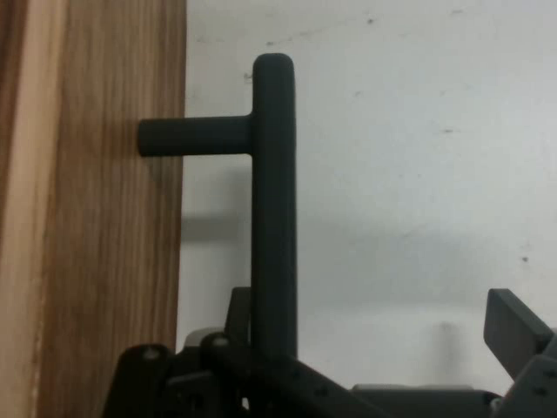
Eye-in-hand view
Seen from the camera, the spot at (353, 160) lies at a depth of 24.5 centimeters.
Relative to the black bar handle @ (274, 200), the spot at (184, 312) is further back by 8.6 centimeters.
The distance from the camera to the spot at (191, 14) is 27.4 centimeters.
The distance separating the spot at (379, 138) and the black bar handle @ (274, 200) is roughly 10.7 centimeters.
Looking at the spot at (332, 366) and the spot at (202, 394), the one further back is the spot at (332, 366).
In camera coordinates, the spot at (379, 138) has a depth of 24.6 centimeters.
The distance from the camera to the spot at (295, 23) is 26.4 centimeters.
